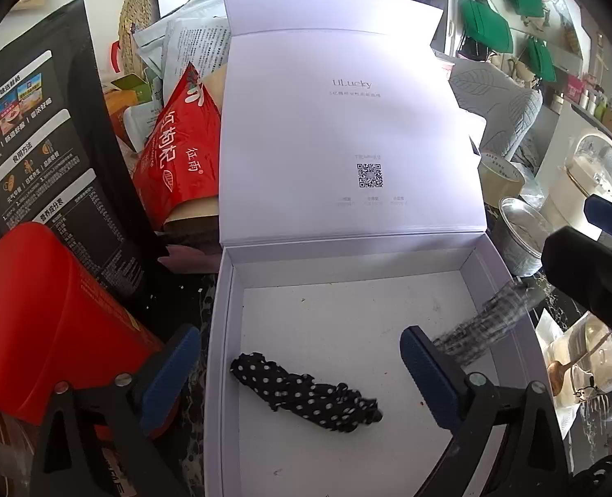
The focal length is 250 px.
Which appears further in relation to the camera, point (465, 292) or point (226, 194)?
point (465, 292)

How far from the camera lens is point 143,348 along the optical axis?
12.1cm

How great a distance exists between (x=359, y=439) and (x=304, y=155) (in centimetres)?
20.4

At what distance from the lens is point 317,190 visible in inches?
6.87

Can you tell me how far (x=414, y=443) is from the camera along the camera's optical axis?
12.4 centimetres

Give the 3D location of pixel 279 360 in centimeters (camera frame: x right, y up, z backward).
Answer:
(-1.9, -8.2, -17.1)

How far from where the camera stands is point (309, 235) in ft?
0.571

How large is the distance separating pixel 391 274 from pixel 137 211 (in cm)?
22.1

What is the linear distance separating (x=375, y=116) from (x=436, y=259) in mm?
133

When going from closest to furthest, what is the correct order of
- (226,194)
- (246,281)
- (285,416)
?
(285,416), (226,194), (246,281)

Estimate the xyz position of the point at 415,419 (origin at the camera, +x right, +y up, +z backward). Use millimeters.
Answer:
(80, -121, -137)

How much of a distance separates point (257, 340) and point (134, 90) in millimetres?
400

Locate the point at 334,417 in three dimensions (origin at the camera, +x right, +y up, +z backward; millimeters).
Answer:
(18, -103, -128)

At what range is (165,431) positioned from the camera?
12.8 centimetres

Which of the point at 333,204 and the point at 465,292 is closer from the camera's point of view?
the point at 333,204

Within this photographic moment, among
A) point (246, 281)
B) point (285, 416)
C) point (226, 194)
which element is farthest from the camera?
point (246, 281)

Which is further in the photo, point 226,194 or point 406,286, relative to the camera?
point 406,286

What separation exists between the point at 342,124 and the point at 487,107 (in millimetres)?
485

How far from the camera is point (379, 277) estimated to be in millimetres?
213

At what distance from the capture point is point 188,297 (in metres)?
0.211

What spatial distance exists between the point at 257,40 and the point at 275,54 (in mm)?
31

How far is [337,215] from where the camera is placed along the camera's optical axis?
17.5 cm

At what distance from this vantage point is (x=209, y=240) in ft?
0.651
